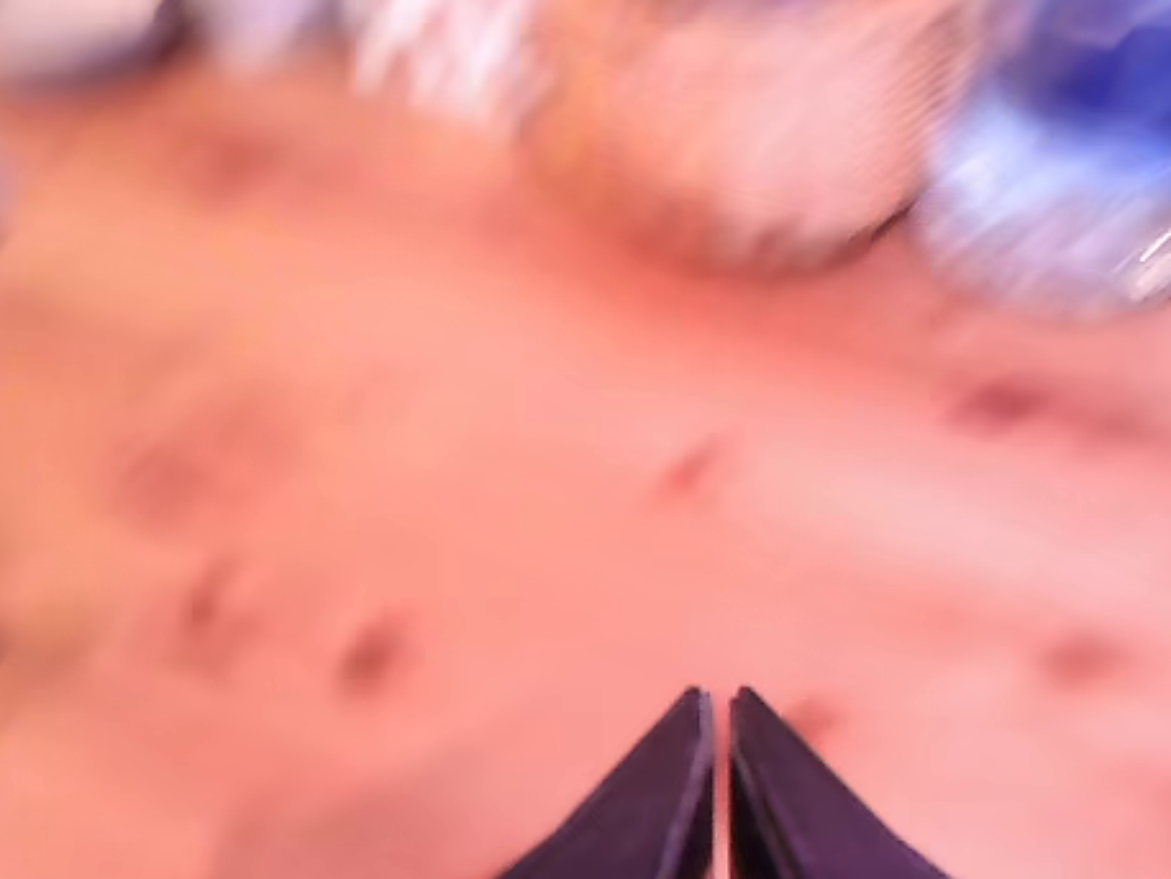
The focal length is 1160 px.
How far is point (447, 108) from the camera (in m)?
0.675
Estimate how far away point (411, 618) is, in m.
0.424
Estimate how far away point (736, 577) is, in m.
0.447
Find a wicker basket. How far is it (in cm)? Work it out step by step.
Pixel: (744, 103)
Opposite edges: (544, 58), (936, 120)
Size in pixels = sqrt((936 - 544)**2 + (120 - 58)**2) = 397 px
Actual size ~ 19.2 cm
Depth = focal length * actual size / size in pixels = 1160 * 19.2 / 397 = 56.1 cm
